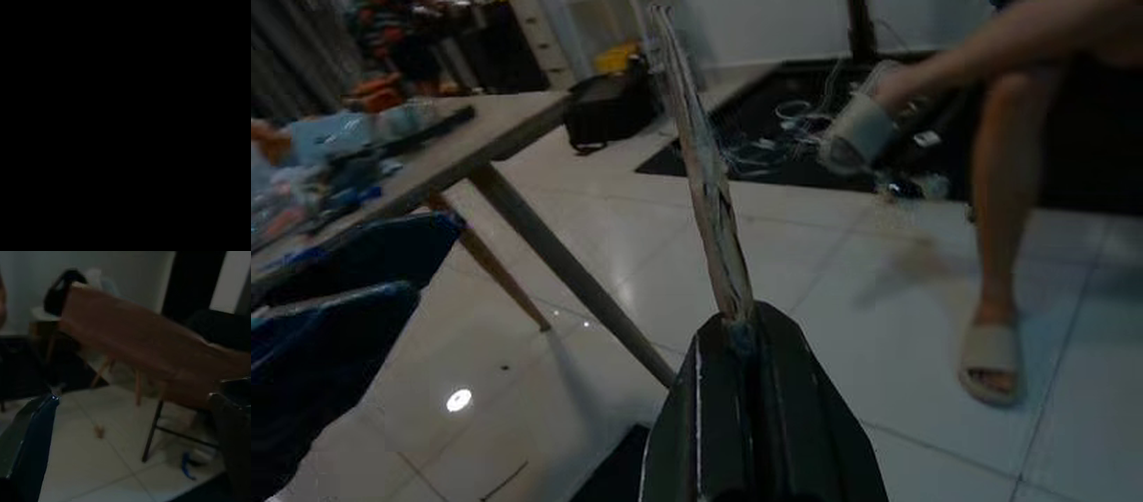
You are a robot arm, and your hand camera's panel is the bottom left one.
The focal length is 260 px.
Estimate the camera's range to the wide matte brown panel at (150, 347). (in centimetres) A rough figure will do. The wide matte brown panel at (150, 347) sits about 19 cm away.
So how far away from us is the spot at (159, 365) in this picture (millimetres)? Estimated at 196 mm.
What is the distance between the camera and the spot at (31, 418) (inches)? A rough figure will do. The camera is 3 in from the spot at (31, 418).
